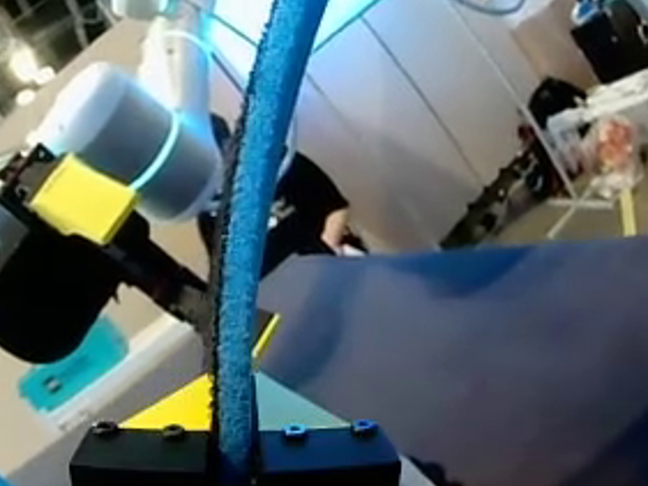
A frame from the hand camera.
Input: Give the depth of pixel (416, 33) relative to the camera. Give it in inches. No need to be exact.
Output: 96 in.
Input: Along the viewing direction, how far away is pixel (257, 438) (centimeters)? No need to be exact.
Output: 8 cm.
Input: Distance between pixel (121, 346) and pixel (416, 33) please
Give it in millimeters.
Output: 2102 mm.
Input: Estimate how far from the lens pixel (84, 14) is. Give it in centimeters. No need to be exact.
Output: 532 cm.
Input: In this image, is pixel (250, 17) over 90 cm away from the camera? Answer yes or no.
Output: Yes.
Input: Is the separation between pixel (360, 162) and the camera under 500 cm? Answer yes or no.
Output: Yes.
